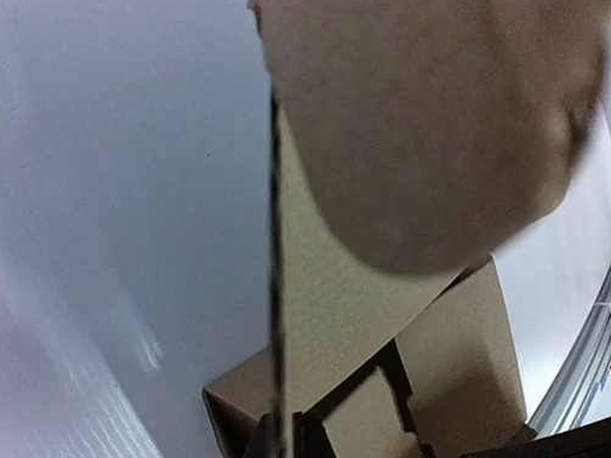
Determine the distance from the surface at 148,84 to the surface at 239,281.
8.9 centimeters
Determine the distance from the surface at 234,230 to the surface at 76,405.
9.4 centimeters
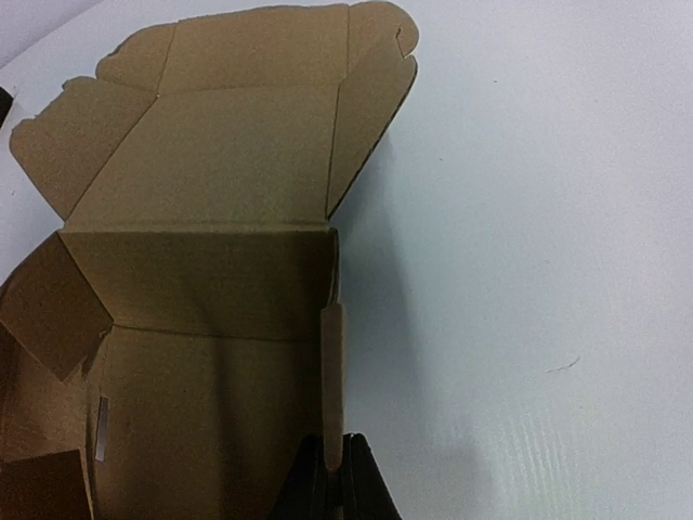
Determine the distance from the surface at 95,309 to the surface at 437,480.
16.1 centimeters
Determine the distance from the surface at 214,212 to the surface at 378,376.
8.9 centimeters
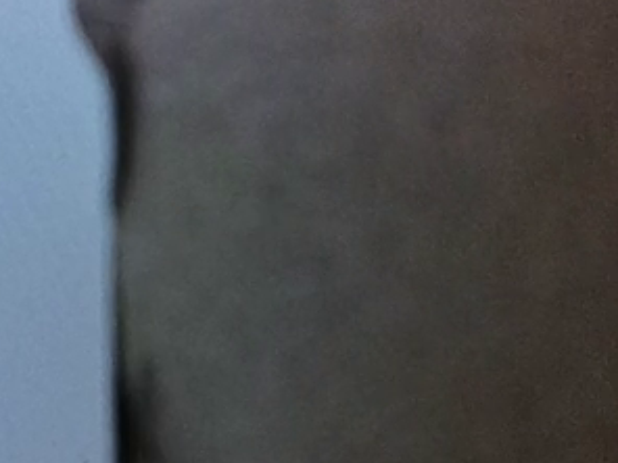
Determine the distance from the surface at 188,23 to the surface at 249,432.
7.8 centimeters
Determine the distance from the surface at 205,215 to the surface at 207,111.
2.0 centimeters
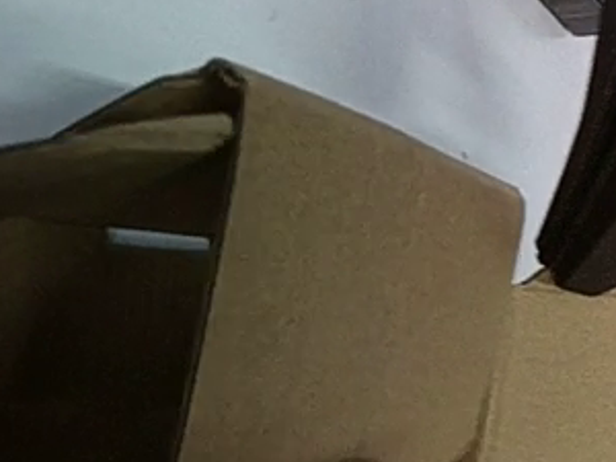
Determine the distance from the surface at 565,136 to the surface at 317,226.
38.2 centimeters
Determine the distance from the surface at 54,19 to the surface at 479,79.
21.8 centimeters
